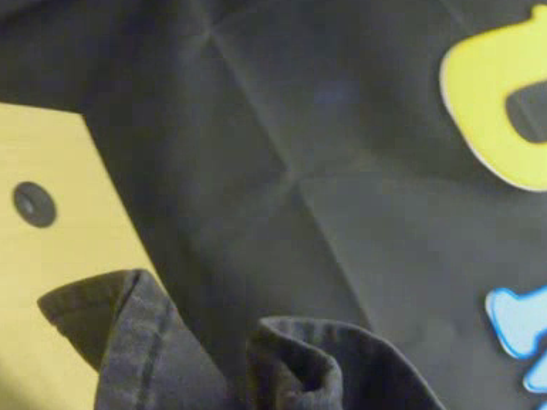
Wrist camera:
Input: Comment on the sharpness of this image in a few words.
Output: Somewhat soft and grainy.
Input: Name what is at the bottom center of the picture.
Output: Folded dark fabric, like denim.
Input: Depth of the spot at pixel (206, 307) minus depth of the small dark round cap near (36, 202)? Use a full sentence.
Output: The distance from the camera to the spot at pixel (206, 307) exceeds that to the small dark round cap near (36, 202) by 24.7 cm.
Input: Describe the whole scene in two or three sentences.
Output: A dark, creased cloth or sheet fills most of the view, with part of a yellow shape and part of a light blue shape with a white edge showing on the right. On the left is a flat, pale yellowish-tan surface with a dark round spot on it. Folded dark fabric with visible seams juts up from the bottom edge.
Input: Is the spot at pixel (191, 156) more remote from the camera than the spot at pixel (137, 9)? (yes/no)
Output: No
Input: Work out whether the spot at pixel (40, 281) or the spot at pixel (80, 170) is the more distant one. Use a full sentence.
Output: Given the spot at pixel (40, 281) and the spot at pixel (80, 170), the farther one from the lens is the spot at pixel (80, 170).
